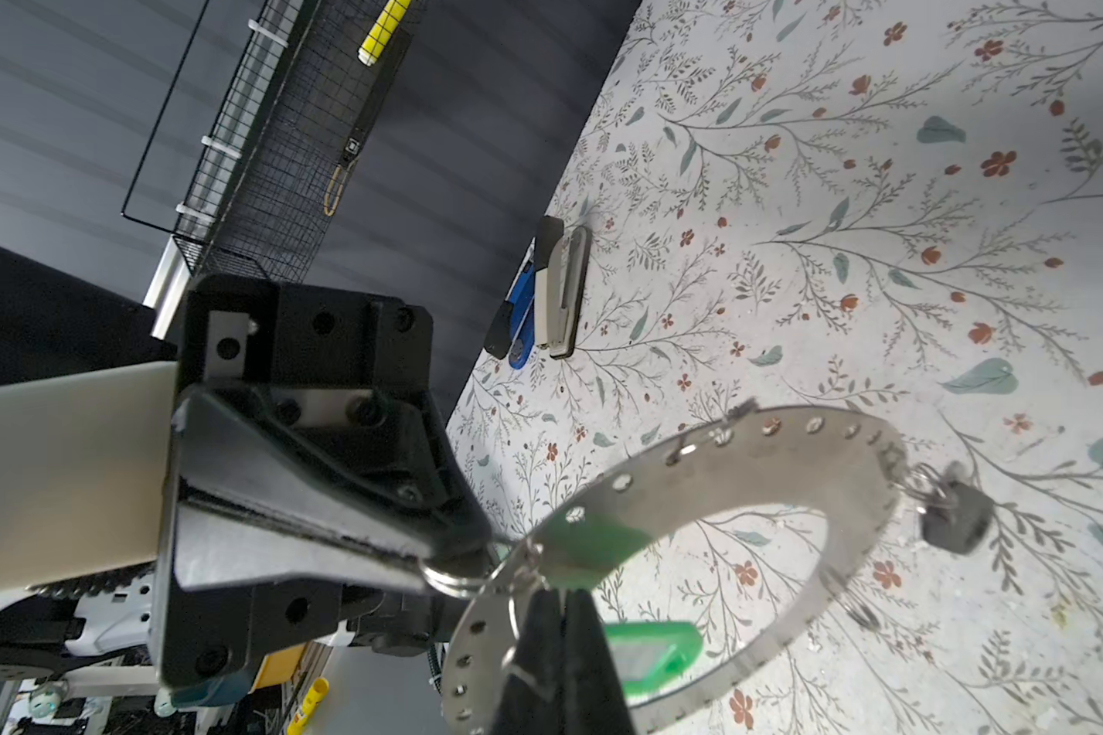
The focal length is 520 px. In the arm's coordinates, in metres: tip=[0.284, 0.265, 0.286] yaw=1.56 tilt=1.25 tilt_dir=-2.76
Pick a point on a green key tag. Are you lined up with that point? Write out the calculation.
Green key tag: at (655, 648)
Going straight down, the gripper lands at: (997, 667)
Error right in the picture ~ -0.026 m
Error up in the picture ~ 0.000 m
Picture right, in the arm's axes = (cos(yaw), sin(yaw)) = (cos(1.56), sin(1.56)) = (0.011, 1.000)
Picture up, in the arm's axes = (-sin(yaw), cos(yaw)) = (-1.000, 0.011)
Move = error right * picture right + error up * picture up = -0.026 * (0.011, 1.000) + 0.000 * (-1.000, 0.011) = (0.000, -0.026) m
Goal = tip + move = (0.284, 0.265) + (0.000, -0.026) = (0.284, 0.239) m
Length of the move = sqrt(0.000**2 + (-0.026)**2) = 0.026 m
Lined up (within 0.02 m)? 0.026 >= 0.02, so no
